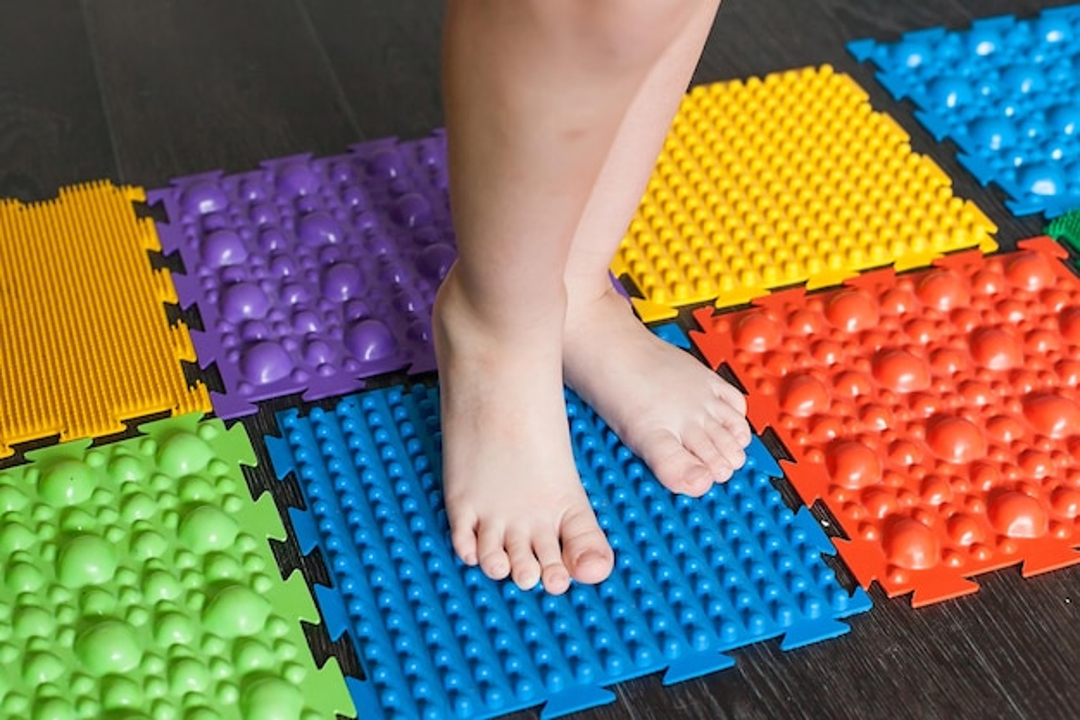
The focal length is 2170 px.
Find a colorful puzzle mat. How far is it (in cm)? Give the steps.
Pixel: (785, 197)
Endpoints: (634, 221), (944, 176)
Size in pixels = sqrt((944 - 634)^2 + (221 - 176)^2) = 313 px
True size ≈ 19.5 cm
Depth = focal length * true size / size in pixels = 2170 * 19.5 / 313 = 135.2 cm
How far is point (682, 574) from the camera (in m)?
1.096
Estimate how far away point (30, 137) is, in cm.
141.3
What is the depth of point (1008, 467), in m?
1.165
